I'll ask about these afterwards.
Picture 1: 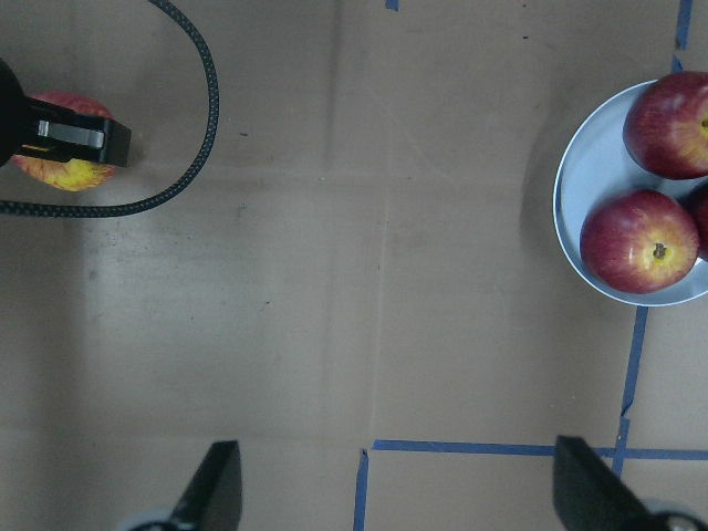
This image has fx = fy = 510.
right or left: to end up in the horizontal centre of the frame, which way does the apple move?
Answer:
left
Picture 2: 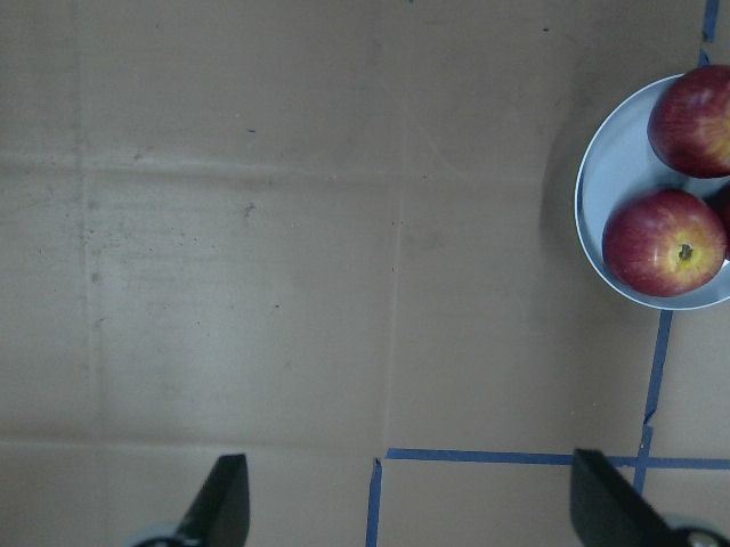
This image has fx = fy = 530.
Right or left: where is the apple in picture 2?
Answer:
right
